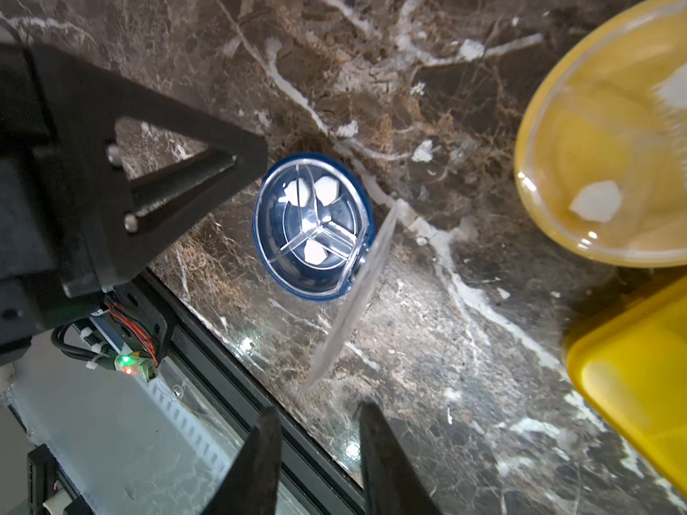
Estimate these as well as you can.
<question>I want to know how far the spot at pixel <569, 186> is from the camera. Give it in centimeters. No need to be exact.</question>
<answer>12 cm</answer>
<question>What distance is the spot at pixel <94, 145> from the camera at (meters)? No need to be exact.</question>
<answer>0.08 m</answer>
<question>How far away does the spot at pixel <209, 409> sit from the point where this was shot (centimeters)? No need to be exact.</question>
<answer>25 cm</answer>
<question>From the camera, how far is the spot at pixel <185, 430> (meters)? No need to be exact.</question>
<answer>0.27 m</answer>
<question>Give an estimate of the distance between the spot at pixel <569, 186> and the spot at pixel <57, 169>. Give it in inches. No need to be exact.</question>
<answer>7 in</answer>
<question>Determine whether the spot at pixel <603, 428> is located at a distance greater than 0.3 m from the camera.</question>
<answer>no</answer>
